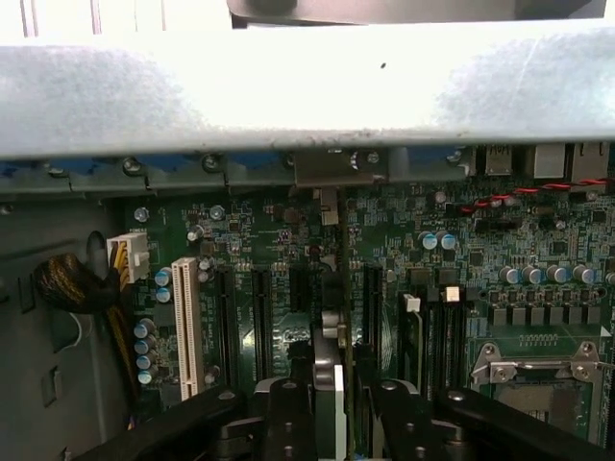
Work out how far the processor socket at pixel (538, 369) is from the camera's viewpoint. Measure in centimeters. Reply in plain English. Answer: Relative to the camera, the processor socket at pixel (538, 369) sits at a depth of 21.2 centimeters.
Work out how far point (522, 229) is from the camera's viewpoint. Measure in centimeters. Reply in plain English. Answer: Relative to the camera, point (522, 229) sits at a depth of 20.6 centimeters.
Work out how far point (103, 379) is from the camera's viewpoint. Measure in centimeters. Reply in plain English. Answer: Relative to the camera, point (103, 379) sits at a depth of 19.4 centimeters.
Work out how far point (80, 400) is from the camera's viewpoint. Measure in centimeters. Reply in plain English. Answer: Relative to the camera, point (80, 400) sits at a depth of 17.6 centimeters.
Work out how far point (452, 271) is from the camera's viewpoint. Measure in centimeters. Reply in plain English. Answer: Relative to the camera, point (452, 271) sits at a depth of 20.7 centimeters.
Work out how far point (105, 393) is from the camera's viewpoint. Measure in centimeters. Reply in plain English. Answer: Relative to the camera, point (105, 393) sits at a depth of 19.6 centimeters.
